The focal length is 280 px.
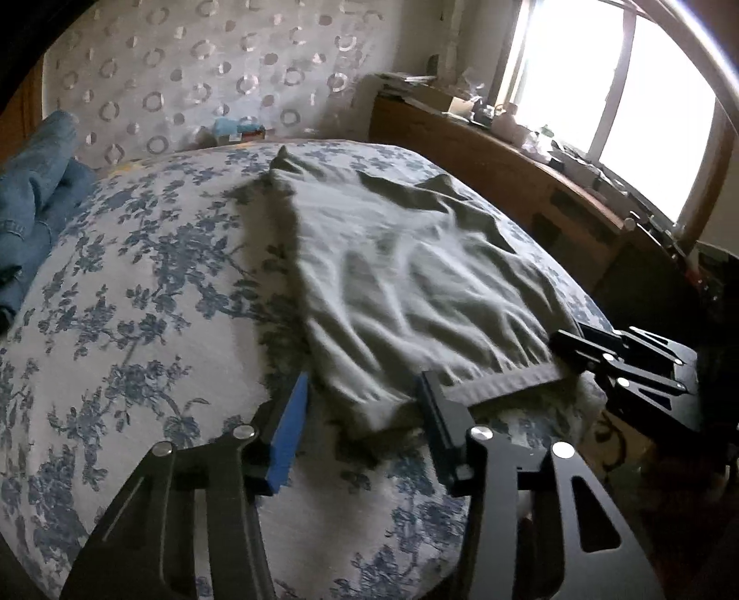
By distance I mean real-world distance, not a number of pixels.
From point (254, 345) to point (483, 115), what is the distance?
1.94 m

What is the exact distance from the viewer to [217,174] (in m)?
0.27

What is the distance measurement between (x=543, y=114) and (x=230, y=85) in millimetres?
1989

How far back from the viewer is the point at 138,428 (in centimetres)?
9.4

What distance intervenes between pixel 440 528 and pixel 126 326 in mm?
195

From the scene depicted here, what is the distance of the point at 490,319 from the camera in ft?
0.55

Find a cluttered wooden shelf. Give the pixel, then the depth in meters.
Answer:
(508, 157), 1.102 meters

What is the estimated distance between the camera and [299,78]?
4.614 ft

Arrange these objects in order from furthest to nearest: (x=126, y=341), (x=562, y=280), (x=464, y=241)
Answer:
(x=562, y=280) → (x=464, y=241) → (x=126, y=341)

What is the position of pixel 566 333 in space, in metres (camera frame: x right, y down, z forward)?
(0.140, 0.015, 0.160)

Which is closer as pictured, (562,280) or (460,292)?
(460,292)

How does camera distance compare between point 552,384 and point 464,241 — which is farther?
point 464,241

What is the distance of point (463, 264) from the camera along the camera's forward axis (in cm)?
20.4

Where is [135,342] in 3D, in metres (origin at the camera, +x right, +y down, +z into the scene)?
(-0.126, 0.017, 0.122)

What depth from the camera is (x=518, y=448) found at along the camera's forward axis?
6.6cm

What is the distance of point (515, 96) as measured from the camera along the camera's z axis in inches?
50.55

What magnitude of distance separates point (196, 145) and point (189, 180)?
1.78 metres

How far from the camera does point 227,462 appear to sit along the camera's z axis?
61mm

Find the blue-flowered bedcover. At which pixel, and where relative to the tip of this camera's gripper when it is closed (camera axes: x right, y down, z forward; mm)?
(139,300), offset (-141, -42, 10)
